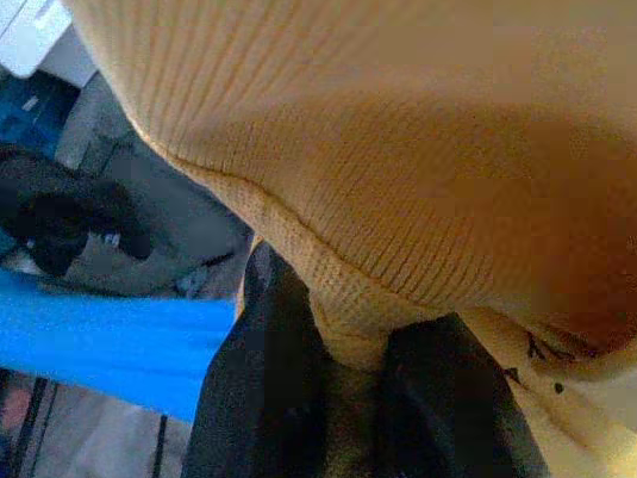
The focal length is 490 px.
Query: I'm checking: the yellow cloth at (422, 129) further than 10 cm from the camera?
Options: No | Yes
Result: No
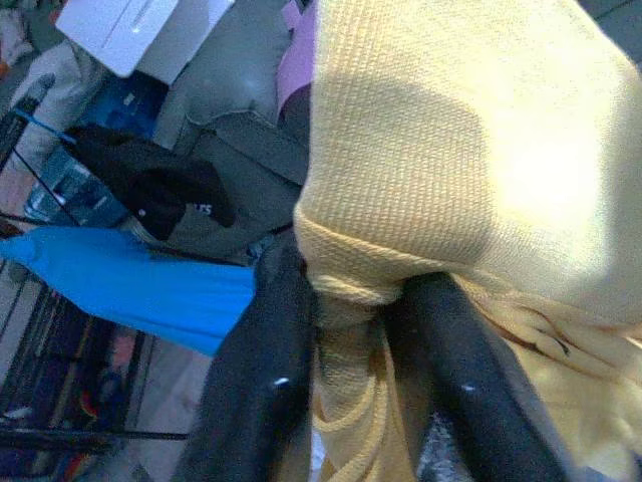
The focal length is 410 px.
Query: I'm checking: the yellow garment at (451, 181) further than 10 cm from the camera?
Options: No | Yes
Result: No
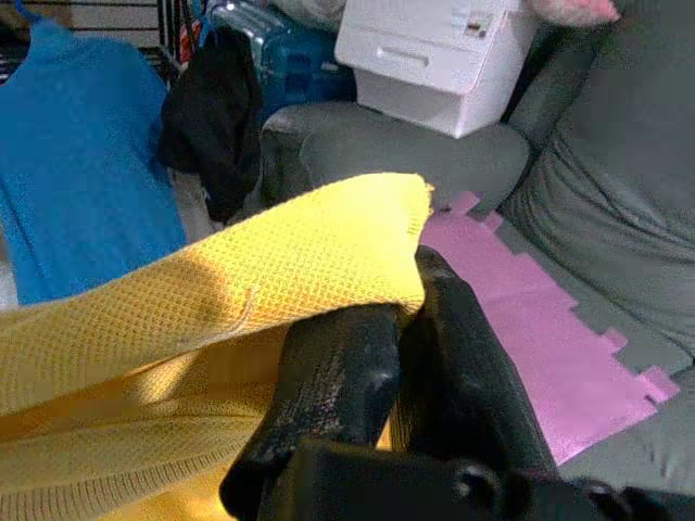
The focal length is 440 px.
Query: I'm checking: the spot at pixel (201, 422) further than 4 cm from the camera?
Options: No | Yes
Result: Yes
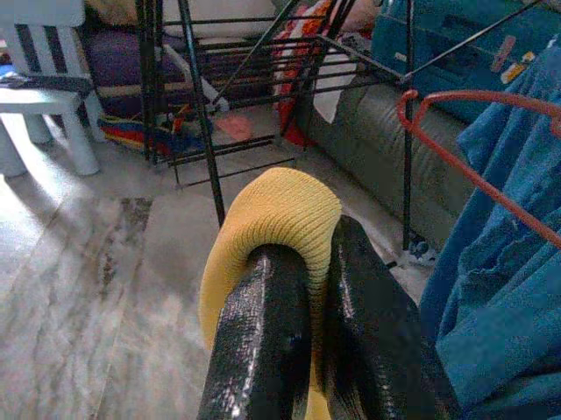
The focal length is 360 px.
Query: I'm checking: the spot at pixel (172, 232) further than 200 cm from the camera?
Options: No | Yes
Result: No
